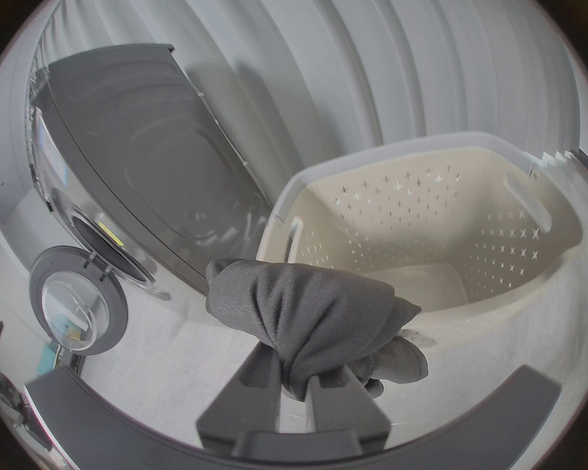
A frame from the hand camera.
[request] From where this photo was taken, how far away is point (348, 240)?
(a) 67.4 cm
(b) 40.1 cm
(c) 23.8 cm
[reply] (b)
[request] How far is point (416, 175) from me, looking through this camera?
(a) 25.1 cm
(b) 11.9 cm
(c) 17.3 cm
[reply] (a)
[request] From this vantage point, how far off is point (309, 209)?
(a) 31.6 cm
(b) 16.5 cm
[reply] (a)
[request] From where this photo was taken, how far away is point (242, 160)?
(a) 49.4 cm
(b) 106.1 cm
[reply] (a)
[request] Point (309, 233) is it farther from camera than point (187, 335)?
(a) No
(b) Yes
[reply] (a)
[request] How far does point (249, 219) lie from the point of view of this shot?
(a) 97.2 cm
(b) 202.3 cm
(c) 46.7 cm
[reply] (c)
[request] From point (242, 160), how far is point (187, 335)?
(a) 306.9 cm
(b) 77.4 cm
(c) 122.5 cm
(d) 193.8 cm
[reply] (b)
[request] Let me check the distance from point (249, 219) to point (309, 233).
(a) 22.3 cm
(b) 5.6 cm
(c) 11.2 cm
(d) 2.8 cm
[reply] (a)
